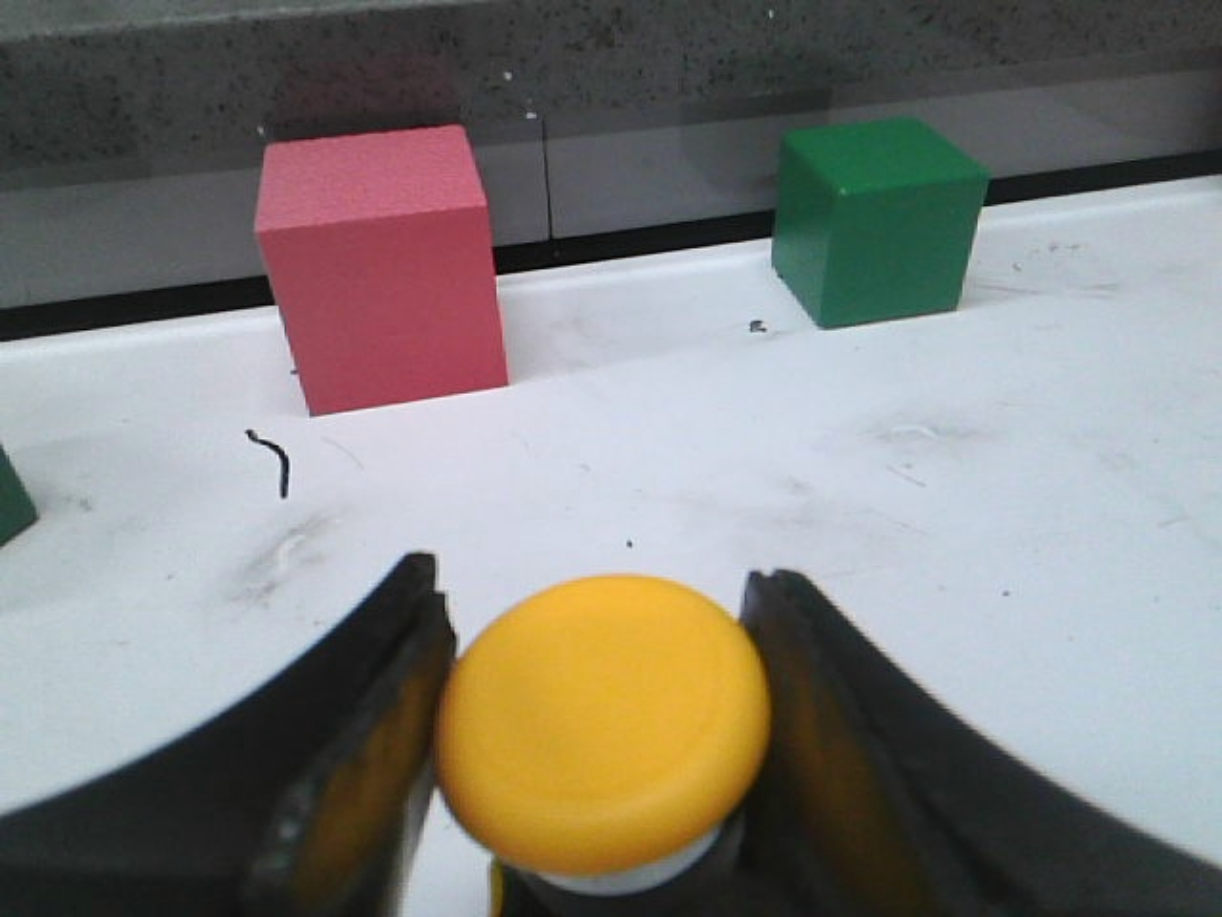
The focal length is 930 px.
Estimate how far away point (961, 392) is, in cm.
27.7
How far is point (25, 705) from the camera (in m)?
0.198
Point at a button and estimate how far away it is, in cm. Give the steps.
Position in the image: (602, 723)
Edges: (440, 726), (768, 726)
Size in pixels = 768 - 440 = 328 px
Actual size ~ 3.5 cm
Depth = focal length * actual size / size in pixels = 930 * 3.5 / 328 = 9.9 cm
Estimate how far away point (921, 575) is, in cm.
22.1
